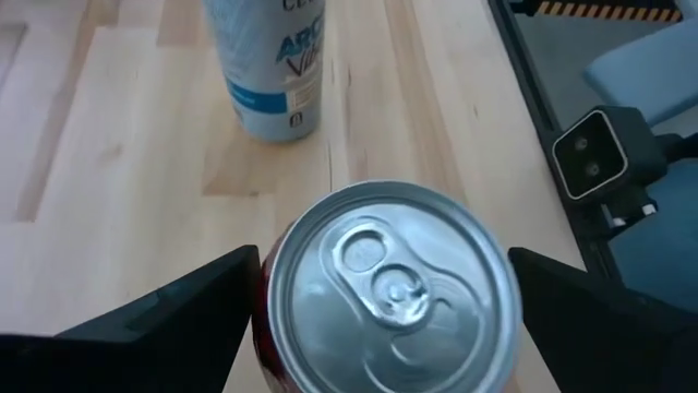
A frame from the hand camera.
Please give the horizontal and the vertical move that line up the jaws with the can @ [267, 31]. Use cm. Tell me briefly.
4.7 centimetres to the left and 7.2 centimetres up.
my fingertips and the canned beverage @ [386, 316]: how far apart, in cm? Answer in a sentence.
I estimate 3.5 centimetres.
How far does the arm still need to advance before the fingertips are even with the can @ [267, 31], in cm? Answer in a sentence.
It's 7.4 centimetres.
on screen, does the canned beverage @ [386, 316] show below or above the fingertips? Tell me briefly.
The canned beverage @ [386, 316] appears below the fingertips in the picture.
